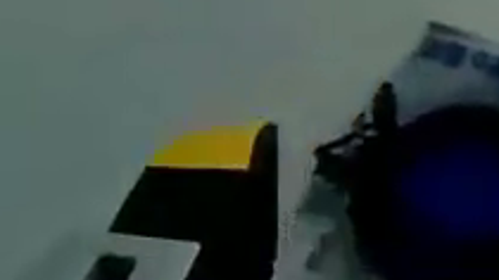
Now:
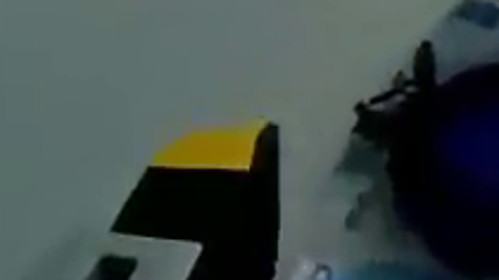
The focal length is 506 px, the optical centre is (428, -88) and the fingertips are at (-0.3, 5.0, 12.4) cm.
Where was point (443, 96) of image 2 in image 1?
[404, 138]
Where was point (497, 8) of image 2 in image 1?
[461, 46]
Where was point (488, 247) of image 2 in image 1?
out of view
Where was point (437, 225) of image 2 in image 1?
[399, 266]
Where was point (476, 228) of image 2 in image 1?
[439, 269]
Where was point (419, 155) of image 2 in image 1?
[380, 198]
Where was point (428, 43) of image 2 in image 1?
[389, 85]
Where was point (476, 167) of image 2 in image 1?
[437, 210]
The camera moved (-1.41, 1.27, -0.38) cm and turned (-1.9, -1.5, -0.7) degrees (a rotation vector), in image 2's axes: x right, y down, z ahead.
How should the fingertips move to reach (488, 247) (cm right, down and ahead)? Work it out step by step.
Match in image 1: out of view, so can't triangulate
Depth ≈ 18.5 cm
Right of the camera ≈ 2.6 cm
Down from the camera ≈ 14.7 cm
From the fingertips = (right, down, depth) − fingertips = (2.6, 14.7, 18.5) − (-0.3, 5.0, 12.4) = (2.9, 9.7, 6.1) cm
Would closing now pinch that exact spot? no
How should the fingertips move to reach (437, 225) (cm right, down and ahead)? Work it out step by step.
Match in image 1: (399, 266)
Lens distortion: too large to triangulate
Depth ≈ 19.4 cm
Right of the camera ≈ 0.4 cm
Down from the camera ≈ 13.9 cm
From the fingertips = (right, down, depth) − fingertips = (0.4, 13.9, 19.4) − (-0.3, 5.0, 12.4) = (0.7, 8.9, 7.0) cm
Would closing now pinch that exact spot? no
